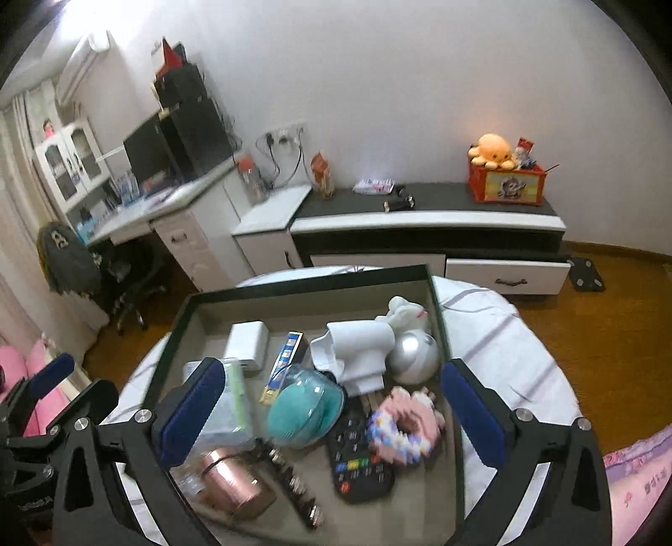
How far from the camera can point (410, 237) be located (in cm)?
95.7

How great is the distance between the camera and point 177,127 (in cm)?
81.6

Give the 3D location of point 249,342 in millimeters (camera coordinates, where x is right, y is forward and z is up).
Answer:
(-85, 255, -57)

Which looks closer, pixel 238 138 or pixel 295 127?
pixel 295 127

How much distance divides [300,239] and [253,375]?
0.904 m

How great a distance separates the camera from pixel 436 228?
0.899m

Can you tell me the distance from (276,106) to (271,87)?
0.343 ft

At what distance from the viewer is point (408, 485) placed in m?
0.146

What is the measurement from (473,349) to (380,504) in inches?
6.11

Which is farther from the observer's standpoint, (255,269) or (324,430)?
(255,269)

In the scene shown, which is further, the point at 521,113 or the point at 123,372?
the point at 123,372

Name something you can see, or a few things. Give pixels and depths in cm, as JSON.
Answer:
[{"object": "striped table", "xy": [504, 336], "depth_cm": 20.5}, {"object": "white block", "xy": [248, 340], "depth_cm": 25.8}, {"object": "dark-rimmed box", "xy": [430, 295], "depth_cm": 22.2}, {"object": "teal bowl", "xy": [305, 410], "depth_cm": 17.5}, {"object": "copper cylinder", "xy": [233, 479], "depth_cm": 14.1}]

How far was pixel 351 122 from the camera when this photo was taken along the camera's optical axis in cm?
100.4

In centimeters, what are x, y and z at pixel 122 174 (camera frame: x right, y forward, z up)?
(-171.4, 145.2, 93.5)

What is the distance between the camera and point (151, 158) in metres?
1.138

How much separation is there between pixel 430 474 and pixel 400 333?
11.8 cm

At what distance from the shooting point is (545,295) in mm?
928

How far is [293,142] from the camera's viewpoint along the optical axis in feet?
3.691
